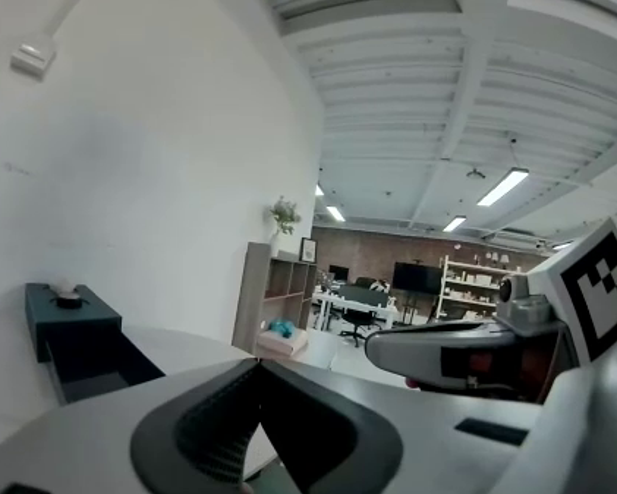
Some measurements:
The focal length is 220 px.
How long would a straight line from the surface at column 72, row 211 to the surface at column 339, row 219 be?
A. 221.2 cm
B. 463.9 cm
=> B
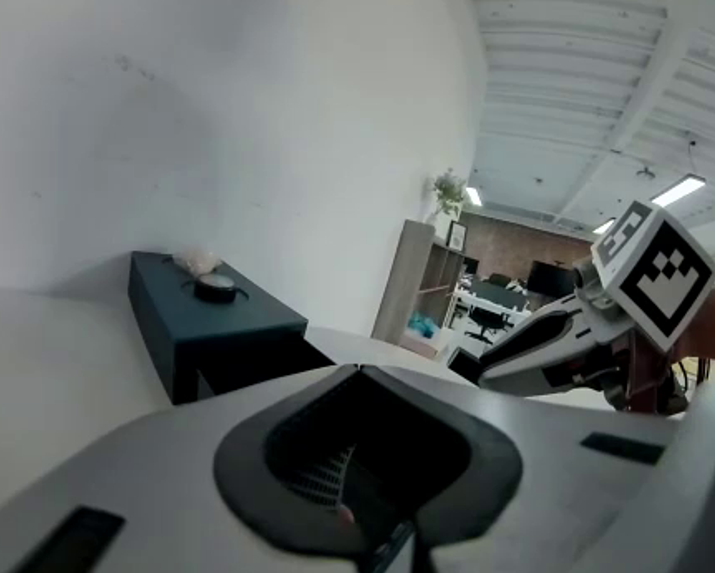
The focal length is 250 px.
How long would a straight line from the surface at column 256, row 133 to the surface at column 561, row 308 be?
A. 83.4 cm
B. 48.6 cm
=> B
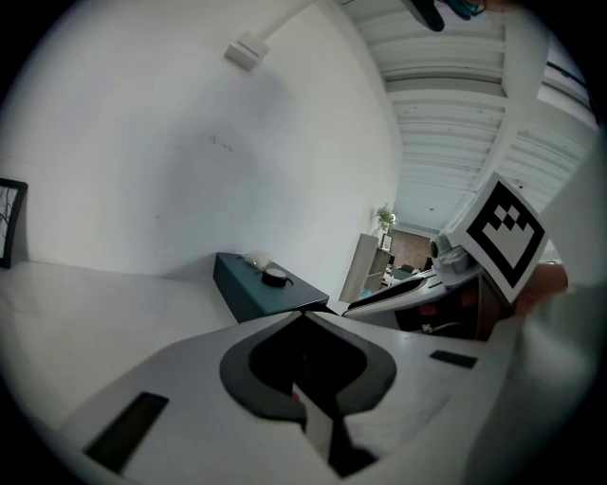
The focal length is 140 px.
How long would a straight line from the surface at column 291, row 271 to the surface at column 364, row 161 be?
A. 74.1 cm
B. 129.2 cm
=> A
